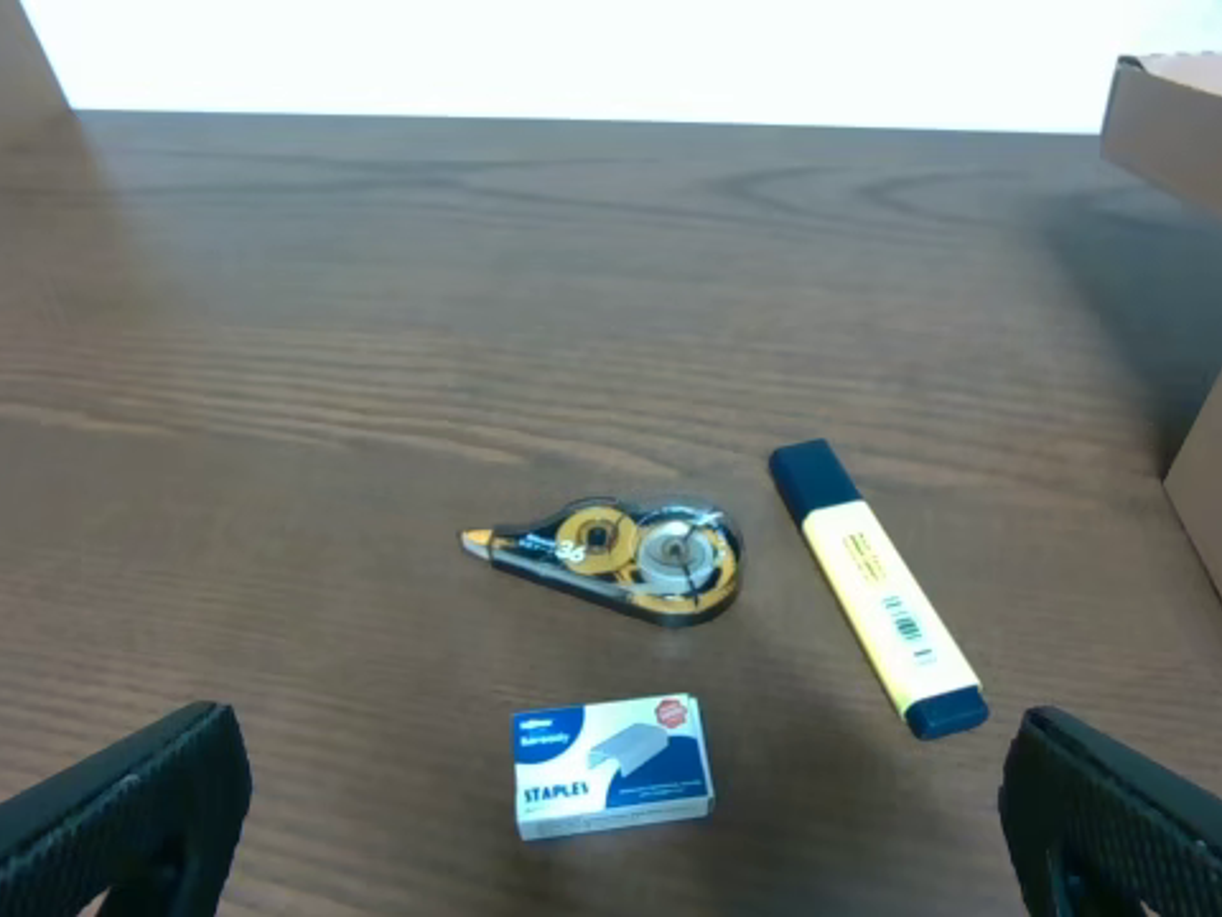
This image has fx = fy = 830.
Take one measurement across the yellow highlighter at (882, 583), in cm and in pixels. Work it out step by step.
Actual span ≈ 2.4 cm
Endpoints: (844, 606), (908, 569)
Span in pixels = √((908 - 844)² + (606 - 569)²) = 74 px
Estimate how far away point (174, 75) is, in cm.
60.4
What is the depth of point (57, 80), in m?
0.614
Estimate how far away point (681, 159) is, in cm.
53.3
